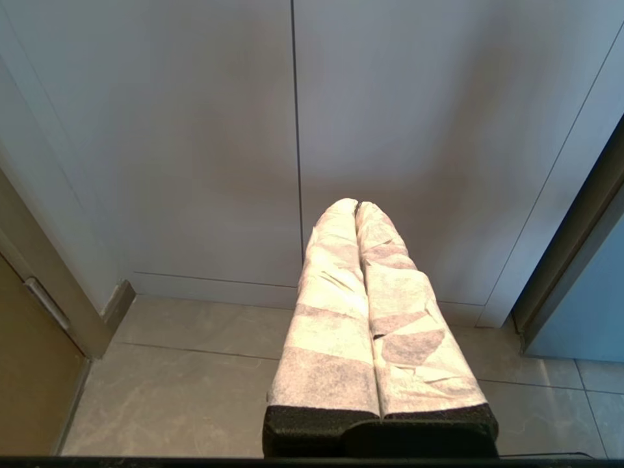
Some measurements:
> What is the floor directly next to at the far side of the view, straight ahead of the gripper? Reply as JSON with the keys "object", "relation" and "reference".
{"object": "floor", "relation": "next to", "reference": "pale grey cabinet or door panels"}
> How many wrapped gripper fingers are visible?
There are two wrapped gripper fingers.
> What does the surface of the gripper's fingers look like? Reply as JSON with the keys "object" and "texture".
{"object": "gripper fingers", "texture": "wrinkled, overlapping strips of pale tape-like wrapping"}
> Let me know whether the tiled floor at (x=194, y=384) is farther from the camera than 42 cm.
yes
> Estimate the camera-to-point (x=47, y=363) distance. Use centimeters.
84.8
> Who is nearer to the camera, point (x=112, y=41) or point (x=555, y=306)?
point (x=112, y=41)
